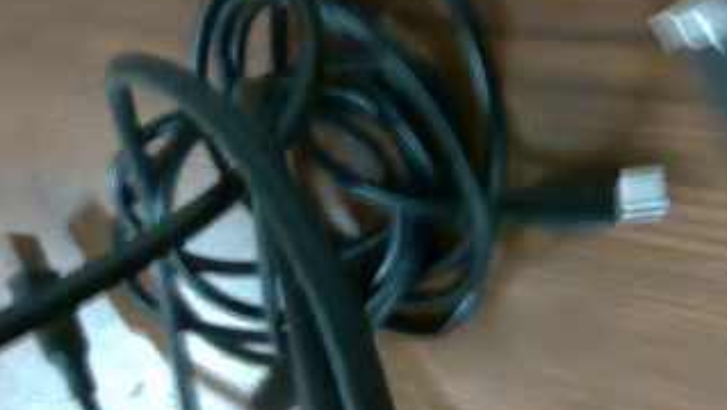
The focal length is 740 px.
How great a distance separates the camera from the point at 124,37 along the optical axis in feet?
0.619

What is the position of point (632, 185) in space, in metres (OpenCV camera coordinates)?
(0.046, -0.003, 0.125)

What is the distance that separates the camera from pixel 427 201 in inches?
5.51

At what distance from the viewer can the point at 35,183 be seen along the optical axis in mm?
220

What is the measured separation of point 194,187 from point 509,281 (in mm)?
83

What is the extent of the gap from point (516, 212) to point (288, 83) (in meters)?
0.055

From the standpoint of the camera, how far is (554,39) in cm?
12.9

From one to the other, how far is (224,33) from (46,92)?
76mm

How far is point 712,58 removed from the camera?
0.115 m

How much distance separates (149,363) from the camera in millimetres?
206

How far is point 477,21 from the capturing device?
0.444 feet

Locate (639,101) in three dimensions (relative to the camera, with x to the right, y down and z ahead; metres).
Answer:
(0.046, -0.017, 0.122)

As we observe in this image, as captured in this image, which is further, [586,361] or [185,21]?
[185,21]

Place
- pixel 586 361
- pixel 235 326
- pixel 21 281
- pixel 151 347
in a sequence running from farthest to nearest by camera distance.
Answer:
pixel 21 281 > pixel 151 347 > pixel 235 326 > pixel 586 361

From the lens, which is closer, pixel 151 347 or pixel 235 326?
pixel 235 326

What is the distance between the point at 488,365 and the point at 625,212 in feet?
0.139

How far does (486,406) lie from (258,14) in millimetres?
95

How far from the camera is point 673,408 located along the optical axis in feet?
0.422

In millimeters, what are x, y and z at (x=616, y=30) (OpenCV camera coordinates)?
(43, -29, 123)

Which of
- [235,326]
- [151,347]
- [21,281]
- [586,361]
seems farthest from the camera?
[21,281]

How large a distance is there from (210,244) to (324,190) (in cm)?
3.9

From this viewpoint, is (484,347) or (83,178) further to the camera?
(83,178)

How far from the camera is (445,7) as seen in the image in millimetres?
139
